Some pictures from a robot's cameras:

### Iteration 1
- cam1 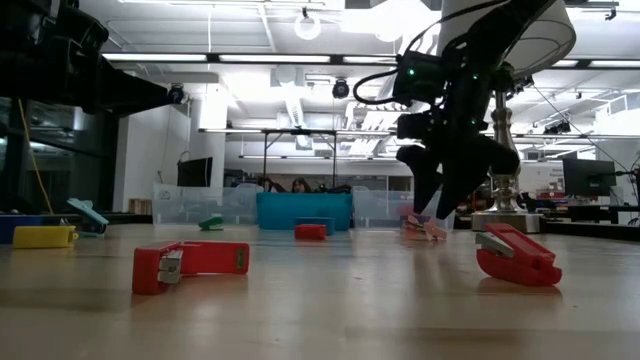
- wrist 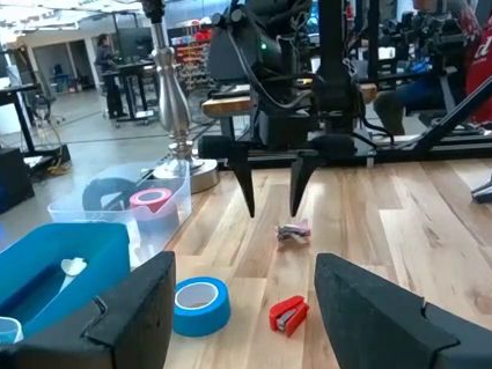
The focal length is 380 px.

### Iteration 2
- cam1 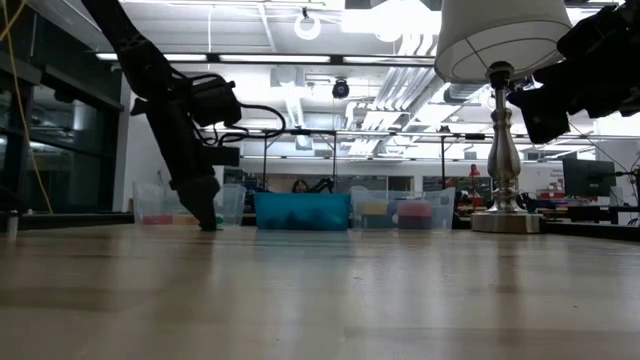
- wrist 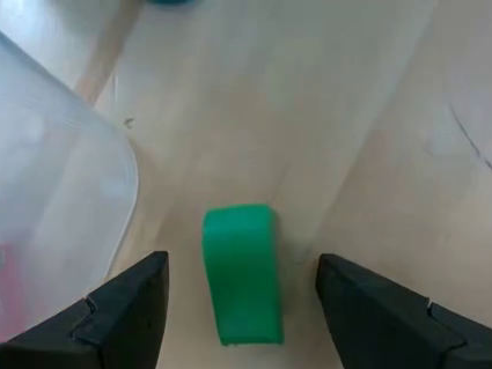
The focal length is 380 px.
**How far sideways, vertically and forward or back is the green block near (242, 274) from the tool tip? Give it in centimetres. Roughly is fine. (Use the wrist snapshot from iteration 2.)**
0 cm to the left, 1 cm up and 2 cm back from the fingertips.

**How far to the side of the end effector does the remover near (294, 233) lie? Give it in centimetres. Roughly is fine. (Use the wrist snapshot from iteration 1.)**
9 cm to the right, approximately.

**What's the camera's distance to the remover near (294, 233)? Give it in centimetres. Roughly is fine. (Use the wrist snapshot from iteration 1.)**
Roughly 49 cm.

